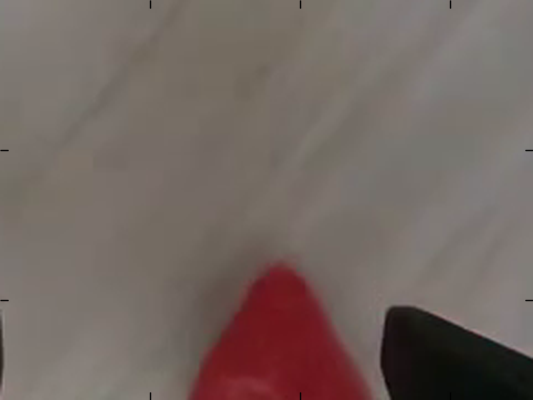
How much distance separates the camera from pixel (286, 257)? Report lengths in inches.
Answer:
approx. 5.3 inches
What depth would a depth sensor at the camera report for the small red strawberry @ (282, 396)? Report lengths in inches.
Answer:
approx. 5.0 inches
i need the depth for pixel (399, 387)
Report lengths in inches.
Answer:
approx. 4.2 inches
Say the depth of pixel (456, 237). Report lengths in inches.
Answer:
approx. 5.4 inches
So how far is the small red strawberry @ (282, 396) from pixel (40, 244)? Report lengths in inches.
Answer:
approx. 2.0 inches
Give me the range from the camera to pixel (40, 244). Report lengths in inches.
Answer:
approx. 5.0 inches
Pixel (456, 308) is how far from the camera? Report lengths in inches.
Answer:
approx. 5.6 inches
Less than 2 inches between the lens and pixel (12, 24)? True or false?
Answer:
false
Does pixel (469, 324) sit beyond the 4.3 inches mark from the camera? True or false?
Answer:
true
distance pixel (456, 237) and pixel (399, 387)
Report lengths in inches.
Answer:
approx. 1.5 inches
